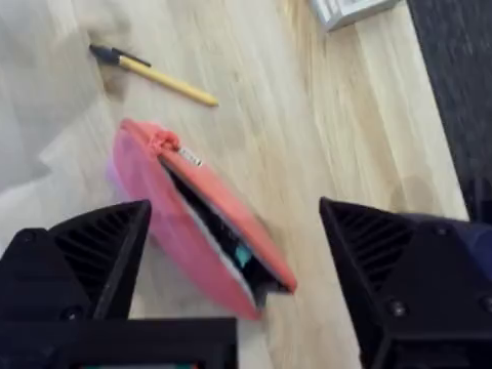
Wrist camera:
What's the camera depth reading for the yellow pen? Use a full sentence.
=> Looking through the camera, the yellow pen is about 39.5 cm away.
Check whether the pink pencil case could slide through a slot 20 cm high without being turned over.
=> Yep
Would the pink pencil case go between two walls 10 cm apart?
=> Yep
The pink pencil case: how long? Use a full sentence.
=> Judging from the image, the pink pencil case is about 21.6 cm long.
